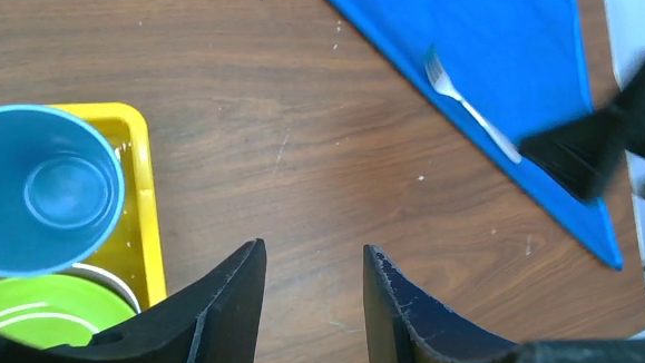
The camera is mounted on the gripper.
the small round blue cup depth value = 0.33 m
the green plate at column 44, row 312 separation from fingertips = 0.23 m
the small round blue cup left/right from fingers = 0.21 m left
